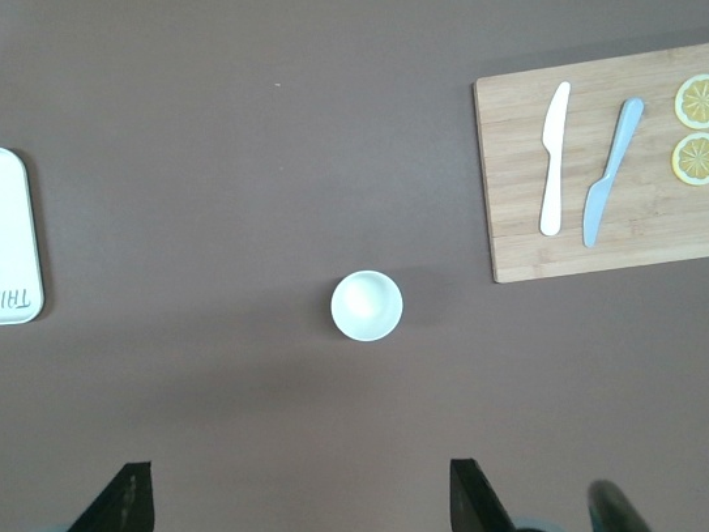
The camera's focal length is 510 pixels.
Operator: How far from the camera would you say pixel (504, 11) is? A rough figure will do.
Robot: Maybe 60 cm.
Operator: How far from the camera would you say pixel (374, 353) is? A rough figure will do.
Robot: Maybe 63 cm.
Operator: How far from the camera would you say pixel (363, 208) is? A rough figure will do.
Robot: Maybe 62 cm.
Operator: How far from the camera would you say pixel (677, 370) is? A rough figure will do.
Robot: Maybe 62 cm.
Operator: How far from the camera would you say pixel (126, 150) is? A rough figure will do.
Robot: Maybe 61 cm.
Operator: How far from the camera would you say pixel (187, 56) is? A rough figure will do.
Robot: Maybe 61 cm.
